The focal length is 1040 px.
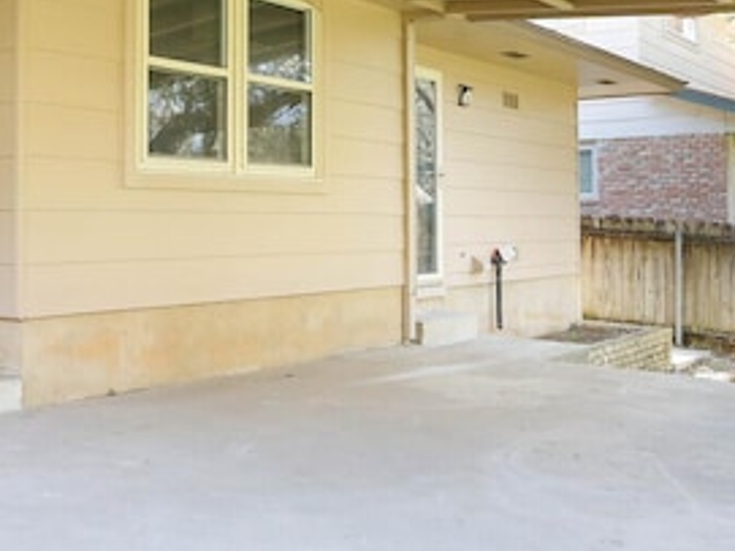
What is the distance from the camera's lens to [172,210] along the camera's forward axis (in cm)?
580

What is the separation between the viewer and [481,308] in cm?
959

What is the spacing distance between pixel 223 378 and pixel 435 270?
3236mm

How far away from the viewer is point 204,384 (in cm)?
586

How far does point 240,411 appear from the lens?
5.09m

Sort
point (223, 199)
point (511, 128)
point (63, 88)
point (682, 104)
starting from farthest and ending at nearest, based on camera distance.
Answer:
1. point (682, 104)
2. point (511, 128)
3. point (223, 199)
4. point (63, 88)

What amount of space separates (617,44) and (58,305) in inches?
365

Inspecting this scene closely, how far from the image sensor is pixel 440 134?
899 cm

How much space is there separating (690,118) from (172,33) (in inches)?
401

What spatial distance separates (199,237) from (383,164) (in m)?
2.04

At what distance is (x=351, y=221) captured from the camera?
727cm

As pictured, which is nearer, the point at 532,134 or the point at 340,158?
the point at 340,158

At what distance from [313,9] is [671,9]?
2585 millimetres

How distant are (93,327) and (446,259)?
4.23 metres

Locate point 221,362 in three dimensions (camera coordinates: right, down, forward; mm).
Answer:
(-877, 514, 6181)

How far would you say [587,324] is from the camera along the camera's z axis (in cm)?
1147

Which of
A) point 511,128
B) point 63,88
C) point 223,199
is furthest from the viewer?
point 511,128

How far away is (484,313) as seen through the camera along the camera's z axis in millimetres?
9629

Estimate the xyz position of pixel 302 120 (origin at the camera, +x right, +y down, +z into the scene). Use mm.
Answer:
(-438, -1030, 6865)

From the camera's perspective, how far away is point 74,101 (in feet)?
17.2

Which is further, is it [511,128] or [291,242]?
[511,128]

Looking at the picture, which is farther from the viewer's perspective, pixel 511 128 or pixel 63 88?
pixel 511 128

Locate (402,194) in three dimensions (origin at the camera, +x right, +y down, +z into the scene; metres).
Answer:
(0.26, -0.61, 7.81)
